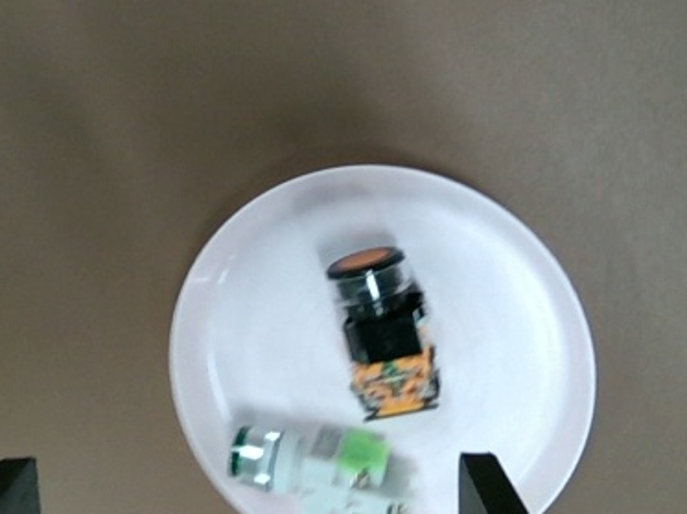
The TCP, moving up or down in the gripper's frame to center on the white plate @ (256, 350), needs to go 1 inch down.
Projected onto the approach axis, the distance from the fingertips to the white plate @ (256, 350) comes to 7 inches.
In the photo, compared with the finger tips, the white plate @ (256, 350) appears higher.
